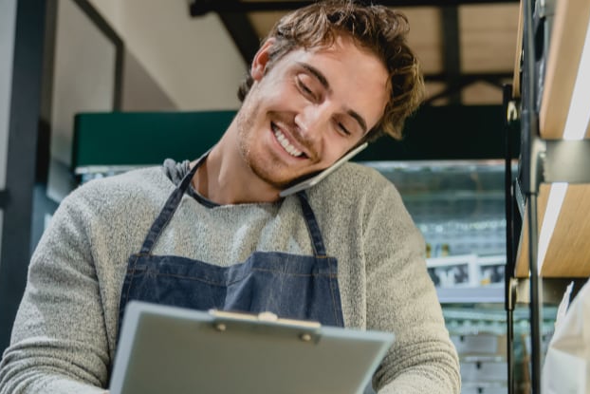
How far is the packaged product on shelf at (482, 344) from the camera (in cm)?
313.5
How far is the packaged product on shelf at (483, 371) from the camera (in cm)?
311.1
